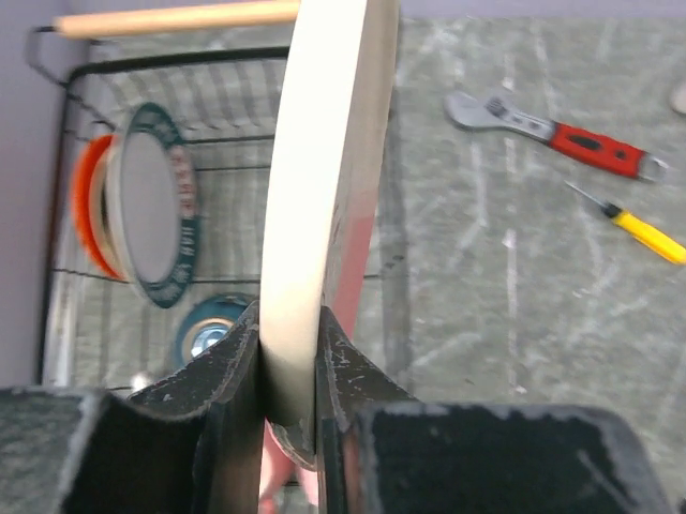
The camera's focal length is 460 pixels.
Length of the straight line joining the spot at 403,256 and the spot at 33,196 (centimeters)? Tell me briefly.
About 45 cm, straight-line.
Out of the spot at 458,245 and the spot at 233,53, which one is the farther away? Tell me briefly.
My answer is the spot at 458,245.
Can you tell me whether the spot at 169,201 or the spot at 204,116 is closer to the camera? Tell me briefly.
That would be the spot at 169,201.
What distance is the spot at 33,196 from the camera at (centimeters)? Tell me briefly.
Maybe 53 cm.
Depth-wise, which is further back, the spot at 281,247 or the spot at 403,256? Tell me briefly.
I'd go with the spot at 403,256.
